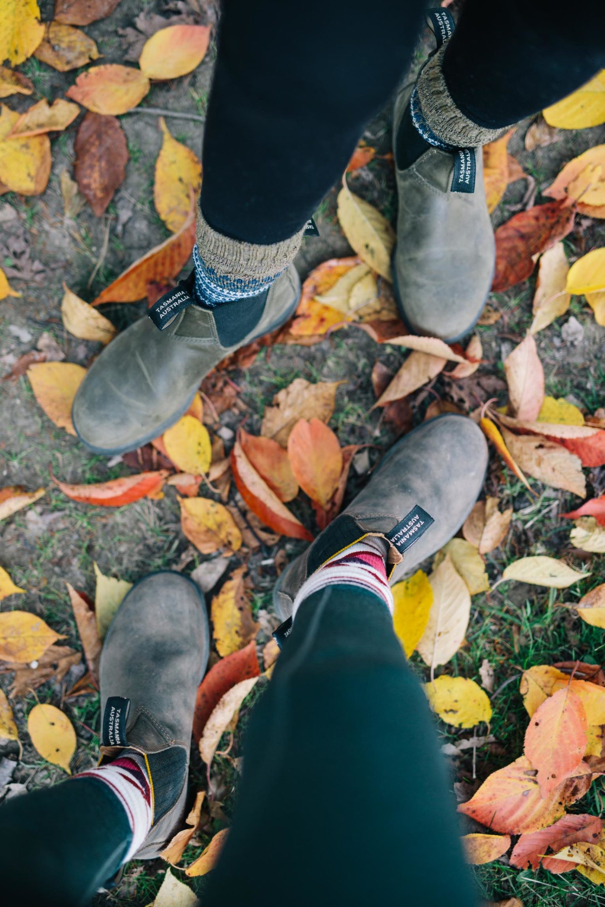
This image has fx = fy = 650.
I want to know how far the striped sock located at (352,571) is from the grey suede chelsea boot located at (154,690).
256 mm
Which one is farther, camera-wise: the orange leaf located at (116,489) or the pink striped sock located at (129,792)?
the orange leaf
What's the depth of the grey suede chelsea boot located at (154,690) in this frame?
637 mm
